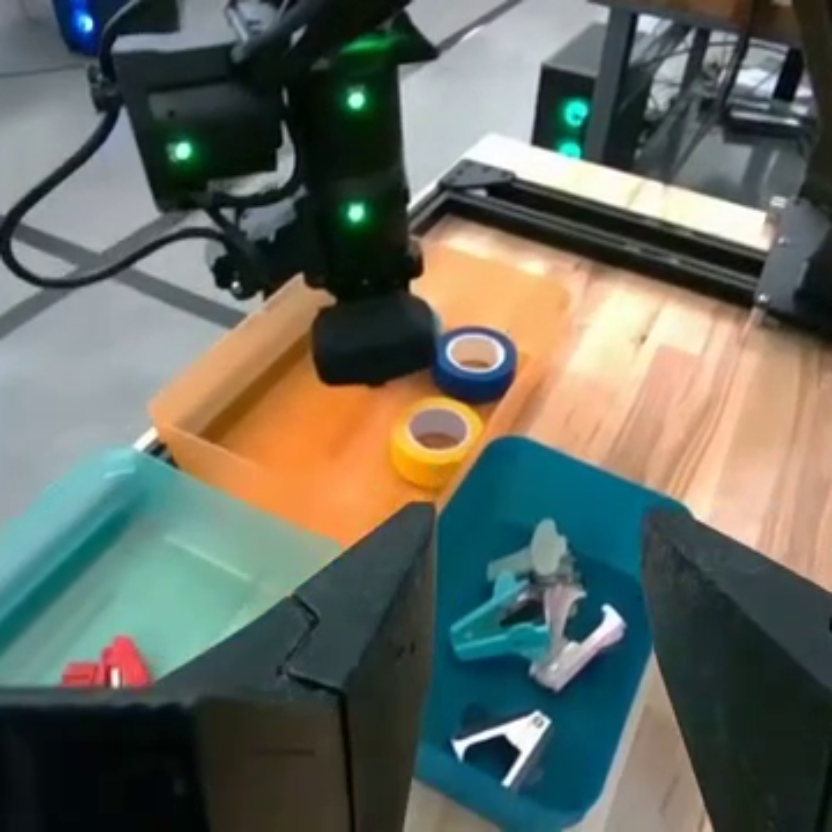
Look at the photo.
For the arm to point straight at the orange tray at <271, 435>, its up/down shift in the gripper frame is 0.129 m down.
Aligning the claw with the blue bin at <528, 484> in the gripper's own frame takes 0.021 m right and 0.135 m down.
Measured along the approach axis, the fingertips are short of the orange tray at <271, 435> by 0.386 m.
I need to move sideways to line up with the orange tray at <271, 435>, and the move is 0.151 m left.
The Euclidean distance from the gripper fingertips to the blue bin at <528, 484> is 0.347 m.
